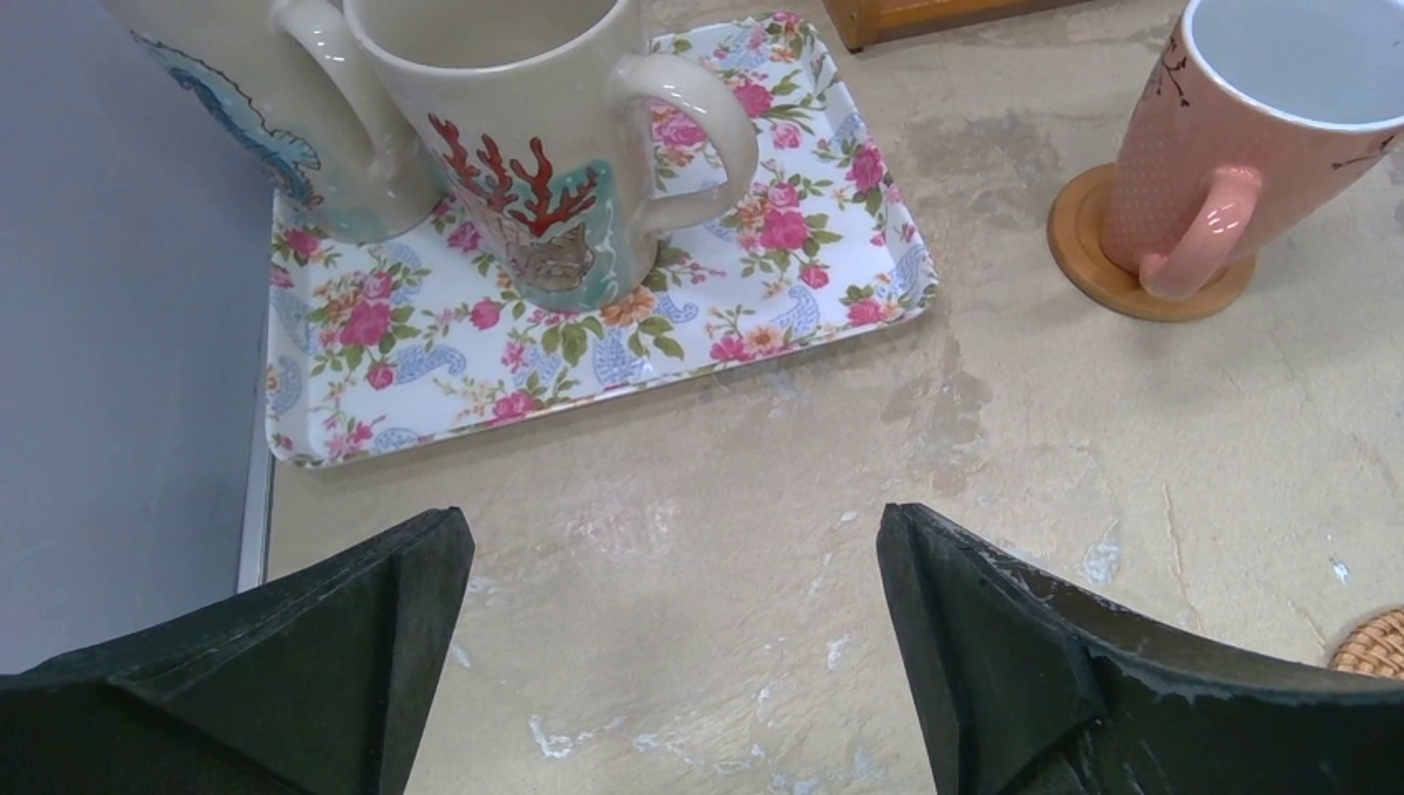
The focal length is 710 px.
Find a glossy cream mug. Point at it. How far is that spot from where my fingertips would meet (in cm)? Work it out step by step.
Where the fingertips would meet: pixel (674, 525), depth: about 14.8 cm
Glossy cream mug: pixel (519, 78), depth: about 20.5 cm
Forward = object depth - fingertip depth = 20.5 - 14.8 = 5.7 cm
Right of the fingertips: about -4.8 cm
Down from the fingertips: about -11.9 cm
Distance = sqrt(forward^2 + right^2 + down^2) = sqrt(5.7^2 + (-4.8)^2 + (-11.9)^2) = 14.0 cm
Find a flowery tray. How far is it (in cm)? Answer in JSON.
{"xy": [416, 356], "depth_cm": 32.4}
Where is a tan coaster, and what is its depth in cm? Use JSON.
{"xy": [1108, 285], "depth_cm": 31.6}
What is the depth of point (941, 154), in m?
0.365
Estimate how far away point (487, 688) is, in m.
0.263
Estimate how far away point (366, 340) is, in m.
0.330
